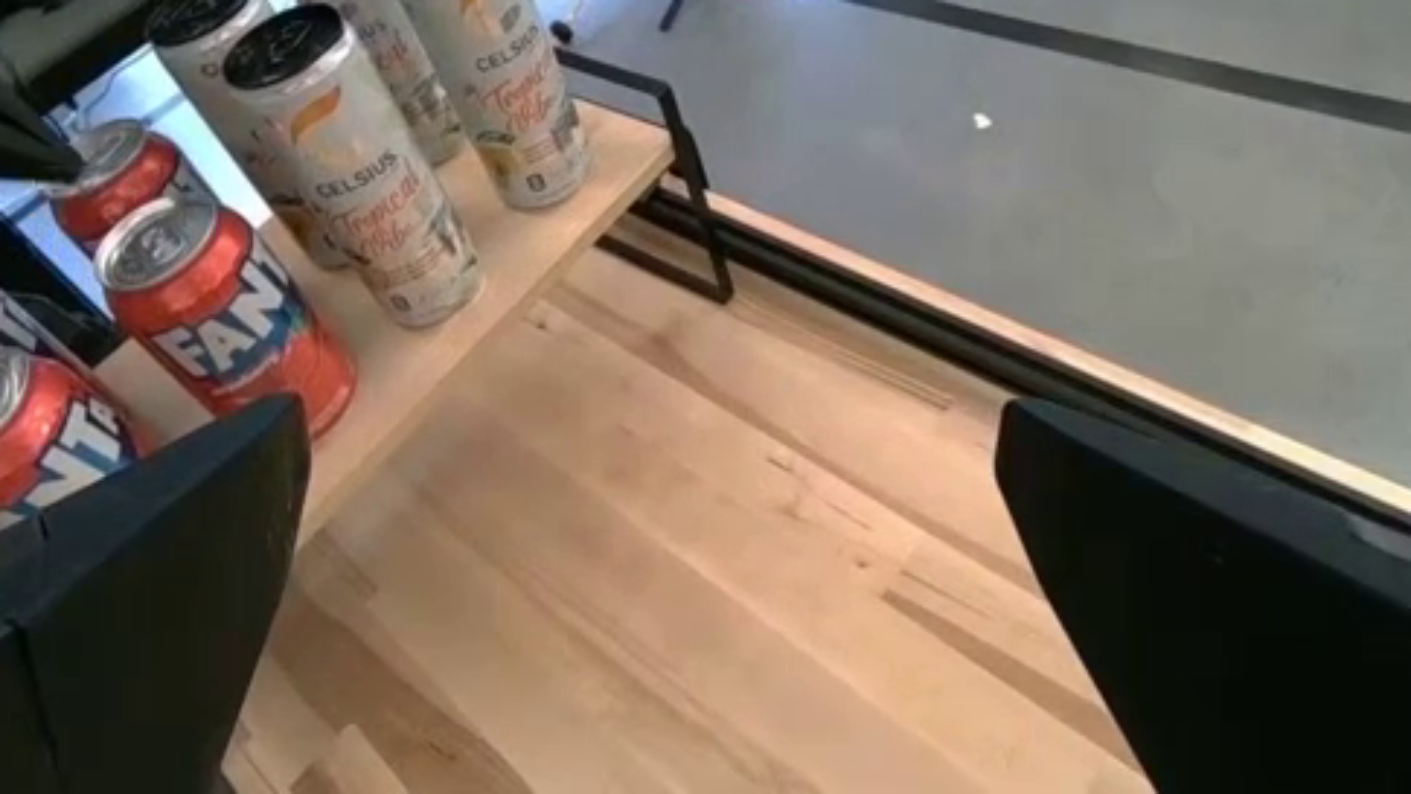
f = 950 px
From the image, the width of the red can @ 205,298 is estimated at 61 millimeters.
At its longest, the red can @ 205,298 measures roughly 128 millimeters.
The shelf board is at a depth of 465 millimeters.
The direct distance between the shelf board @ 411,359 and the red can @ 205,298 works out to 119 millimeters.
